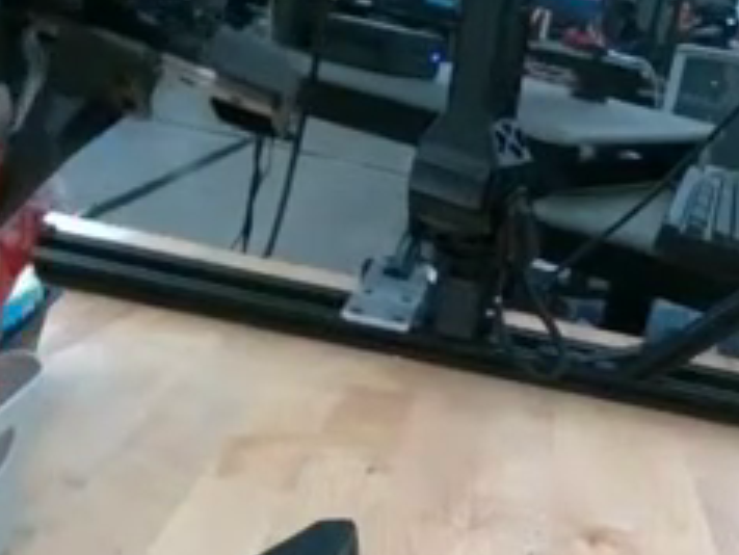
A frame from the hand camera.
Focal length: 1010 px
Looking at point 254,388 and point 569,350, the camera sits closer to point 254,388.
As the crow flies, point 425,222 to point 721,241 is 13.6 inches.
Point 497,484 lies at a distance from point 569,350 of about 8.6 inches.
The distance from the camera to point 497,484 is 22.9 inches.
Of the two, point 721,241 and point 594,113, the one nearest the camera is point 721,241.
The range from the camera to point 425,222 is 30.0 inches.
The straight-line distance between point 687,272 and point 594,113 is 18.7 inches.
